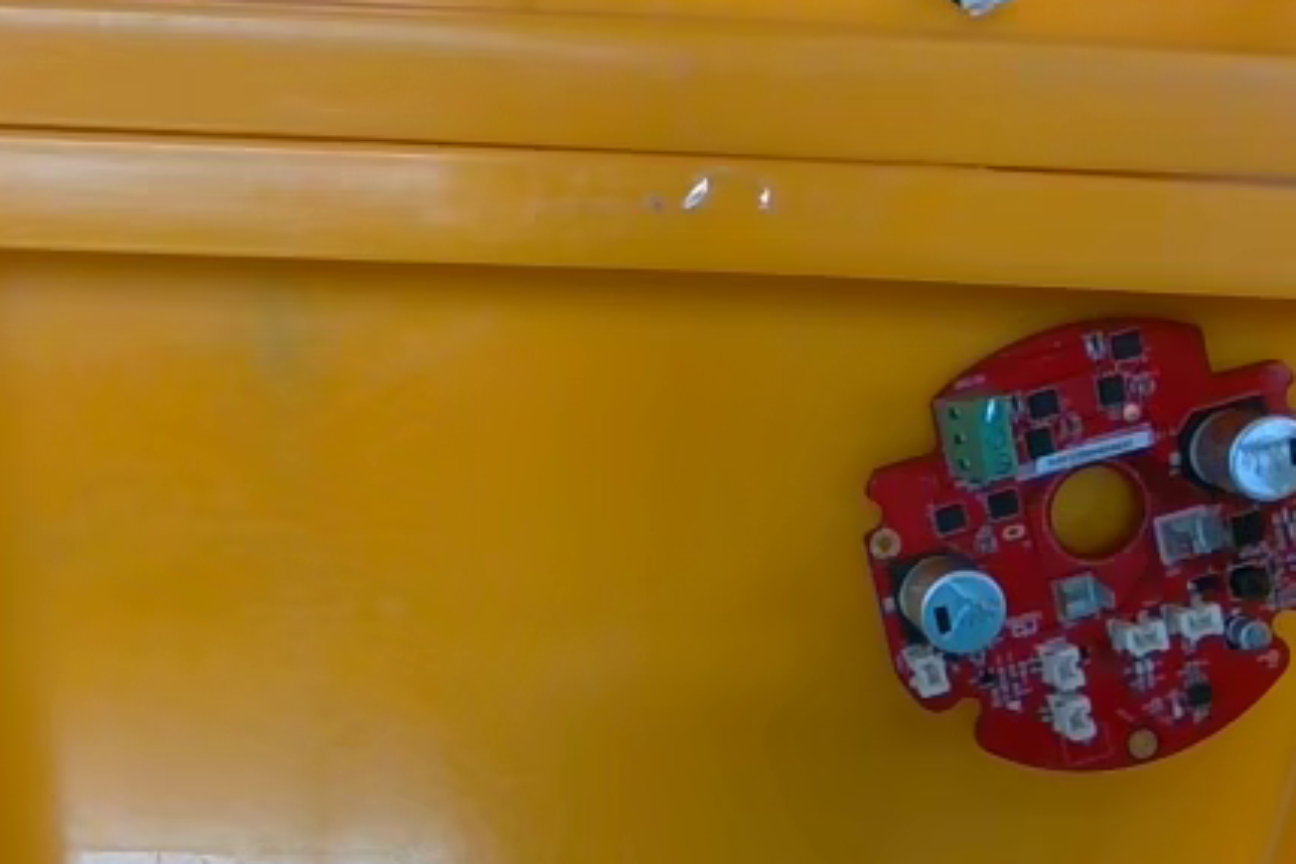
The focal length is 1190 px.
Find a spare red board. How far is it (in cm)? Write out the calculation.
Position in the image: (1095, 542)
Edges: (1087, 324), (1087, 768)
Size in pixels = 768 − 324 = 444 px
Physical size ≈ 9.0 cm
Depth = focal length × physical size / size in pixels = 1190 × 9.0 / 444 = 24.1 cm
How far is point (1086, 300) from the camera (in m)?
0.227
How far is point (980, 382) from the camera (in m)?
0.228
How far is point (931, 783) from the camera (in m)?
0.260
